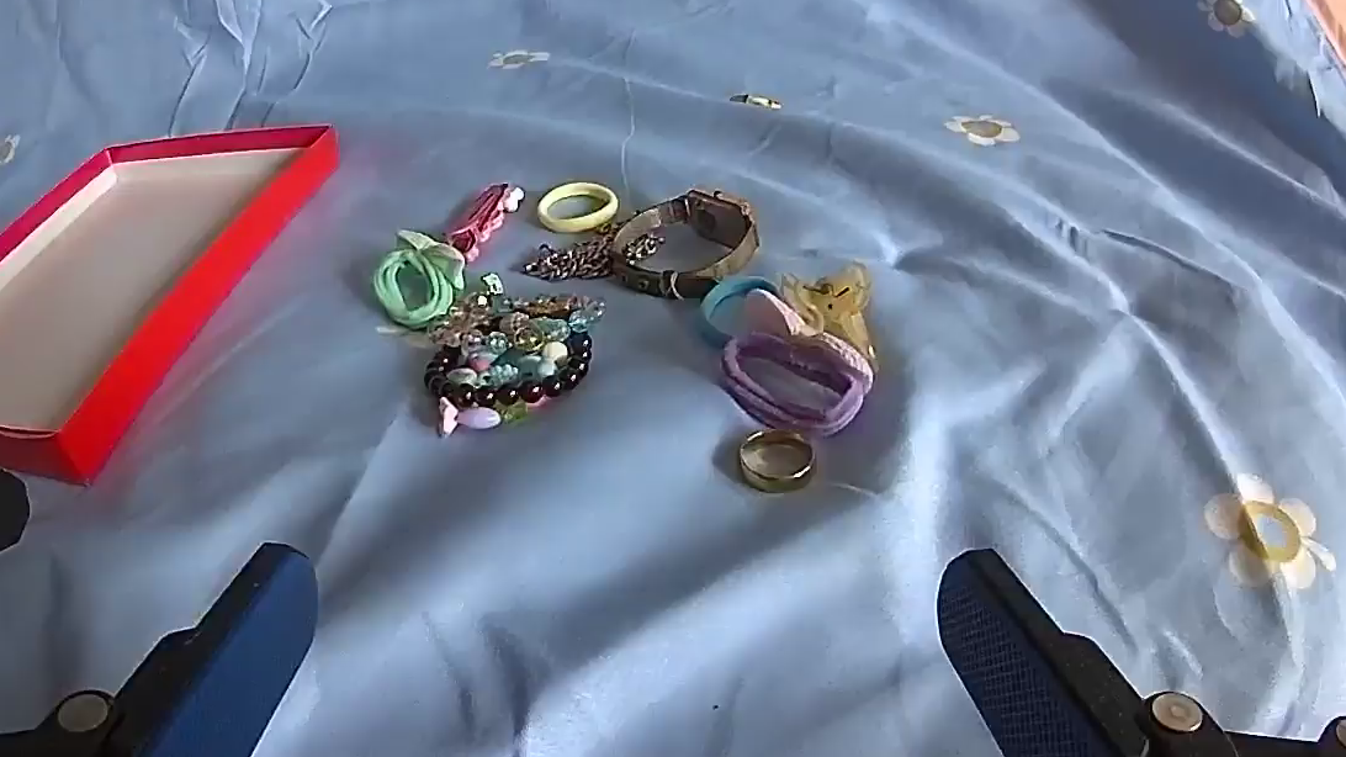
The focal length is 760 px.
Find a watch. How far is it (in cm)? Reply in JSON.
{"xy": [719, 218], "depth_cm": 33.2}
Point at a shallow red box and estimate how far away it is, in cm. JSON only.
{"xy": [35, 358], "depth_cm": 31.4}
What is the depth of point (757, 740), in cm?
15.7
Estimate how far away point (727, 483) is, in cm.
21.7
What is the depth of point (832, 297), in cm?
24.8
